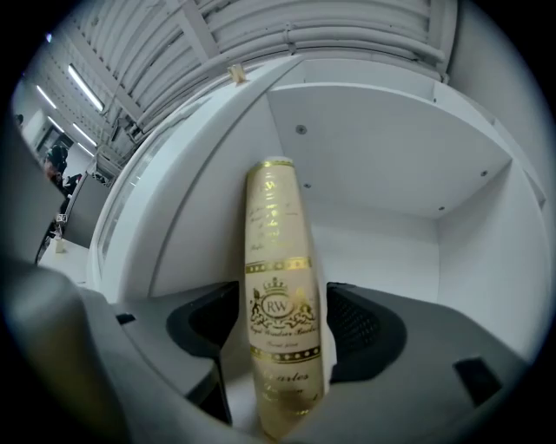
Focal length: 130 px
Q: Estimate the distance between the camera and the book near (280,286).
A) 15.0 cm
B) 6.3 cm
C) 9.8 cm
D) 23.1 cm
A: B
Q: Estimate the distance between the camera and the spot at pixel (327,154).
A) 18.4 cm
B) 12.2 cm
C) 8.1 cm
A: A
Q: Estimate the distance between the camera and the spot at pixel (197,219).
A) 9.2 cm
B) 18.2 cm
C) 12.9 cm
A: A
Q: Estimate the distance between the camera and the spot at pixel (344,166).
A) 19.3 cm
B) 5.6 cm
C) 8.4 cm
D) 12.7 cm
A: A
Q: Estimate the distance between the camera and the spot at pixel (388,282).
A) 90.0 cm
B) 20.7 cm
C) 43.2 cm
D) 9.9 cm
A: B
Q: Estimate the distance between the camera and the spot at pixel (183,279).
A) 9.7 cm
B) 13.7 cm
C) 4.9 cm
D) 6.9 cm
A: D
